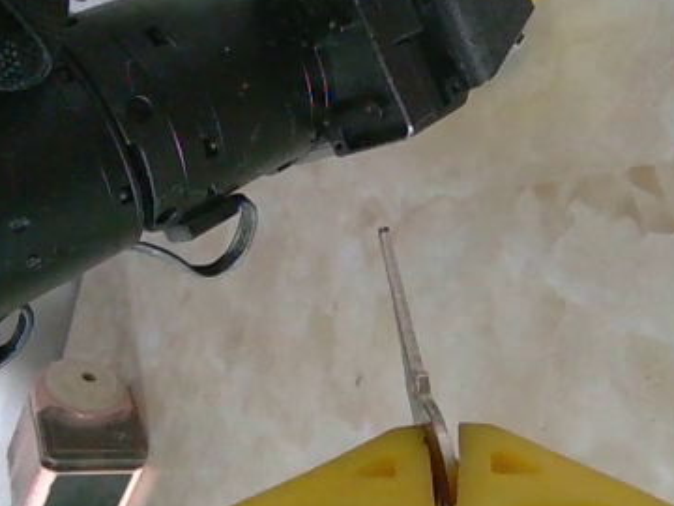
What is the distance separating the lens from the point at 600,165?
0.219m

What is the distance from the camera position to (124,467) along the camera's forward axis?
0.440 metres

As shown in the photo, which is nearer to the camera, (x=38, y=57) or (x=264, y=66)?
(x=38, y=57)

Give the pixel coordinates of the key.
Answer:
(409, 332)

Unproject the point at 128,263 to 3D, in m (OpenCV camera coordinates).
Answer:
(-0.144, 0.006, 0.539)

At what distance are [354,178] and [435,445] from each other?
25.0 centimetres

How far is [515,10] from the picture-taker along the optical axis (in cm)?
20.9

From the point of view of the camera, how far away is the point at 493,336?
9.65 inches

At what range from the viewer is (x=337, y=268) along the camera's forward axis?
0.326 meters

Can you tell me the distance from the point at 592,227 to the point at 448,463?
0.509 feet

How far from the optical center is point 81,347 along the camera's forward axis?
1.916 feet

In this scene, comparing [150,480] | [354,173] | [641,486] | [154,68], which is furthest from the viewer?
[150,480]

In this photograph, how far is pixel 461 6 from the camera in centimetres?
19.3

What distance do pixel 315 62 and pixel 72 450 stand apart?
1.044 feet

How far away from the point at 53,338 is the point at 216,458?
1.128 ft

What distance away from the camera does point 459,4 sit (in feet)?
0.631

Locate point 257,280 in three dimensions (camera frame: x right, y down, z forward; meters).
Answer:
(-0.039, 0.013, 0.384)

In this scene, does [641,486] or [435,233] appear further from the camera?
[435,233]
